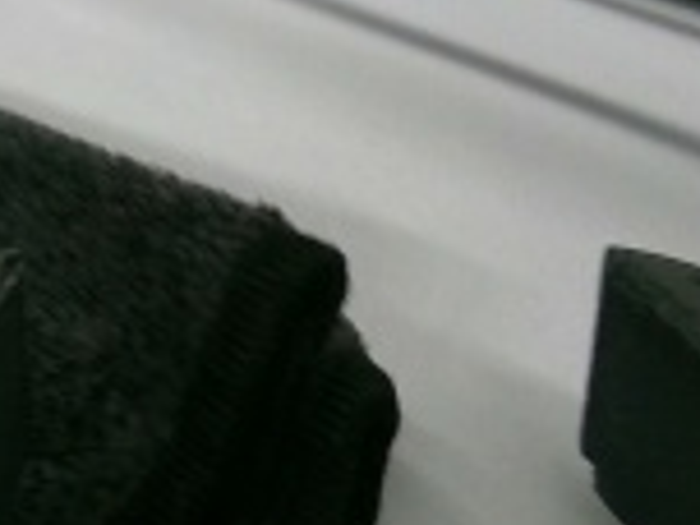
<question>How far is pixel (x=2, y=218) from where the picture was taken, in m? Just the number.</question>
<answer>0.12</answer>
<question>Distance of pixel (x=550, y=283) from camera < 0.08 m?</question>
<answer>no</answer>
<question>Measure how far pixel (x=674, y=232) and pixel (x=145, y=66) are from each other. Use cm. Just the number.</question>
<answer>9</answer>
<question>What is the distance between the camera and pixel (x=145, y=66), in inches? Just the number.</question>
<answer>7</answer>
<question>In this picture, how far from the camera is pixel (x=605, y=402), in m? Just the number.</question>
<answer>0.10</answer>
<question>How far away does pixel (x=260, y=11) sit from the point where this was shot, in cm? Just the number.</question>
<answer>17</answer>
